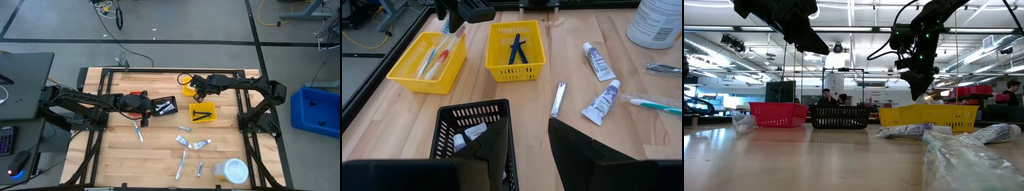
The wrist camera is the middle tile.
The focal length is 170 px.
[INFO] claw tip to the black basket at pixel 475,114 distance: 8 inches
